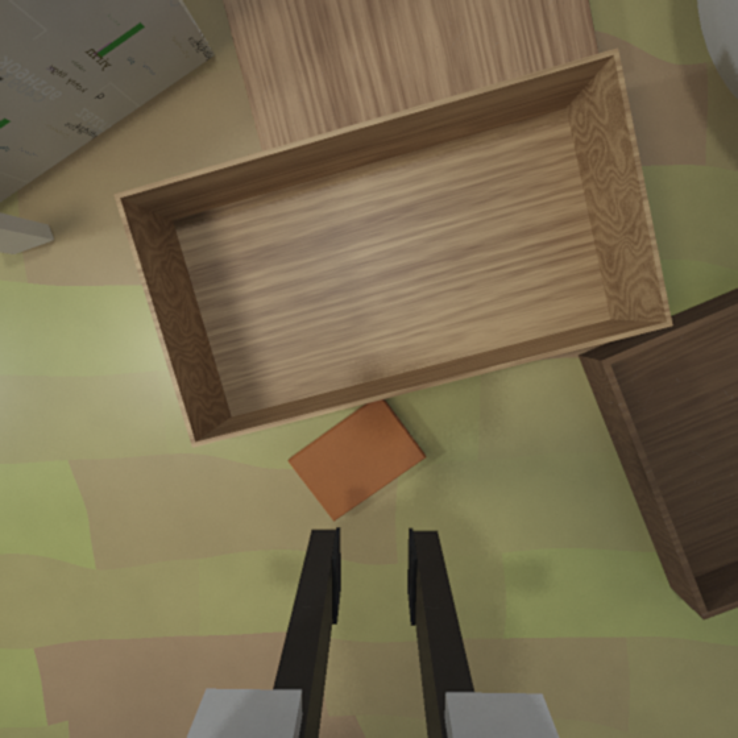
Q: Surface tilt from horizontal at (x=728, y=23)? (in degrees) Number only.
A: 71
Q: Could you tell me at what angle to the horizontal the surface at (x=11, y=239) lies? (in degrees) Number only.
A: 90
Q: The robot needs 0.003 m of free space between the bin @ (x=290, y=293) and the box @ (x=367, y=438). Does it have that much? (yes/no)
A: yes
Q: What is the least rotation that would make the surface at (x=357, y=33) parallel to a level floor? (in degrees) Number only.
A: 0
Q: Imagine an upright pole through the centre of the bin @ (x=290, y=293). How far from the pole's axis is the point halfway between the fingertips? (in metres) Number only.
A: 0.100
